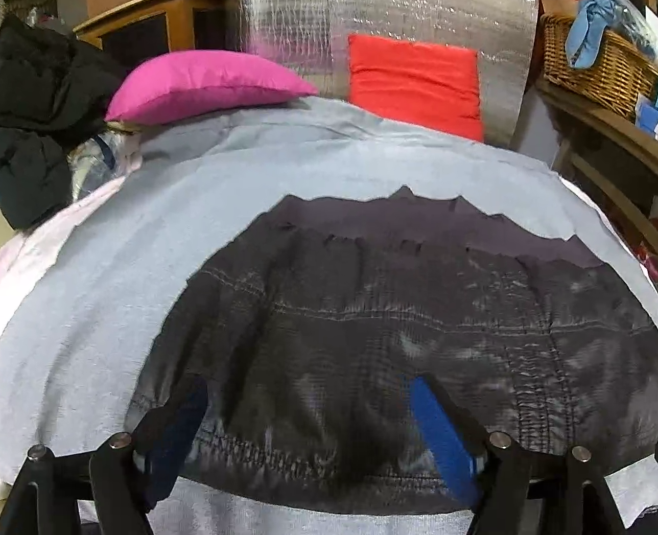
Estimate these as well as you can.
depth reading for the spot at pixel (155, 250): 12.9 inches
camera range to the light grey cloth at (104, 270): 11.9 inches
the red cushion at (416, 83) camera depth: 28.6 inches
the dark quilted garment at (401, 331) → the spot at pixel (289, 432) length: 3.9 inches
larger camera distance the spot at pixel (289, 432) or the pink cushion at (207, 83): The pink cushion at (207, 83)
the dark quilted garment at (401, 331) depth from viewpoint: 7.9 inches
